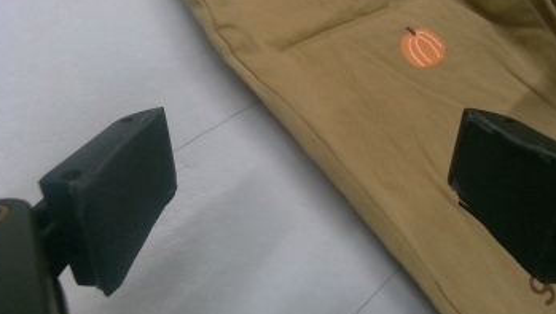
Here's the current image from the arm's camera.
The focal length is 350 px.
If you measured from the camera, would the point at (117,235) or the point at (313,305) be closer?
=> The point at (117,235)
Depth ordering question: the point at (212,23) in front of the point at (160,176) relative to the camera? Yes or no?
=> No
What's the z-distance of the point at (198,113) from the camera? Give it in inches.
=> 6.1 in
Looking at this photo, what's the depth of the point at (371,150)? Give it in inches.
=> 6.2 in
What's the z-distance of the point at (317,255) from the camera? Give it in inches.
=> 5.3 in
How far is the point at (317,255) away from the point at (371,150)? Give it in inches.
=> 2.2 in
